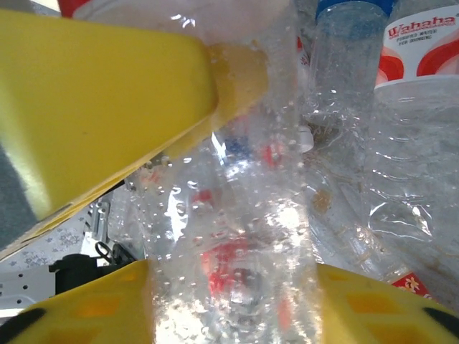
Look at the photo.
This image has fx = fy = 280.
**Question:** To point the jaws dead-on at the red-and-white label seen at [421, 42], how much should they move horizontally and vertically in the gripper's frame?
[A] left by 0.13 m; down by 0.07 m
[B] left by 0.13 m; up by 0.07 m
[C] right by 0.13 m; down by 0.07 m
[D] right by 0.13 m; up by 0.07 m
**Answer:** [D] right by 0.13 m; up by 0.07 m

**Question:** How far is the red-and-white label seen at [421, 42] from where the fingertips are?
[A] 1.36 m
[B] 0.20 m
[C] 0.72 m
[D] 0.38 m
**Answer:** [B] 0.20 m

